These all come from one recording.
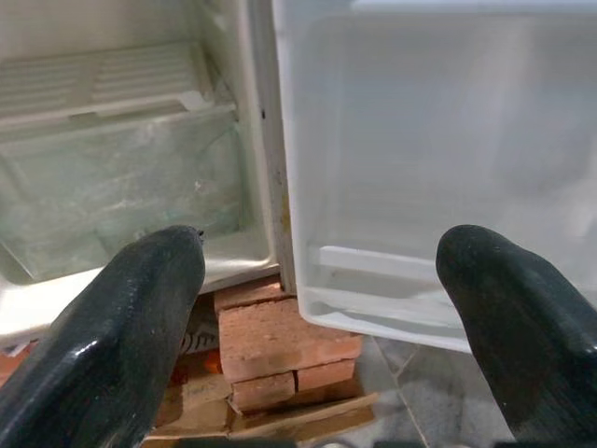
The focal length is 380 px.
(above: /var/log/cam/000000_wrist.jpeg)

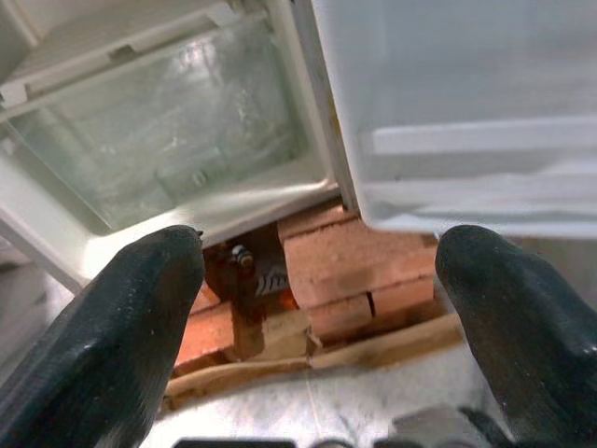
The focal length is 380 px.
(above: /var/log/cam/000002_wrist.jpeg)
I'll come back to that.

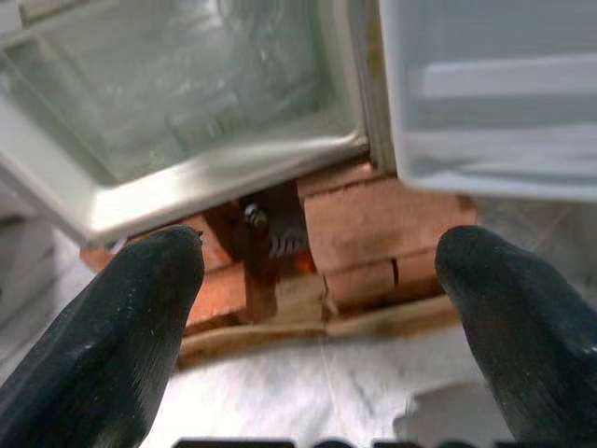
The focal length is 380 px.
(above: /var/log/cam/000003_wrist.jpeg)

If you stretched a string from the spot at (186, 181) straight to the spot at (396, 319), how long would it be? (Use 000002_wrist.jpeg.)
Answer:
16 in
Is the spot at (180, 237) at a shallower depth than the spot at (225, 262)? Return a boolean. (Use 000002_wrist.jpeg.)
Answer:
true
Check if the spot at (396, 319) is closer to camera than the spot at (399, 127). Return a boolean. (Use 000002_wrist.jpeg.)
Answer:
false
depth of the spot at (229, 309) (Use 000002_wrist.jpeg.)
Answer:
27 in
